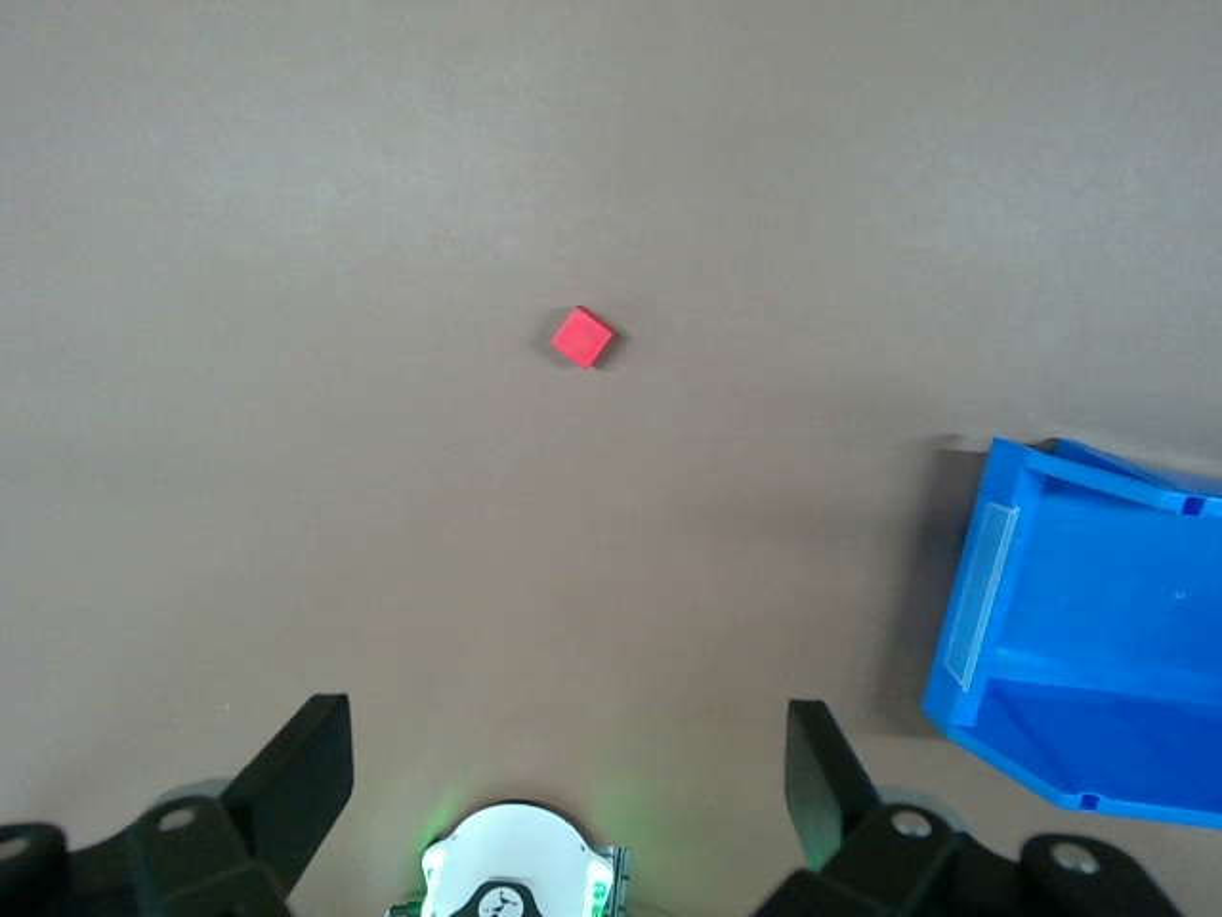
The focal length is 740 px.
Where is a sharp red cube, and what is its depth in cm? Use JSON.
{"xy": [583, 335], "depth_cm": 56.2}
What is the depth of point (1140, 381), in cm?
57.1
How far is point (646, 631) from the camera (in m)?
0.638
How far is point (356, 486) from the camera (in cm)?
62.0
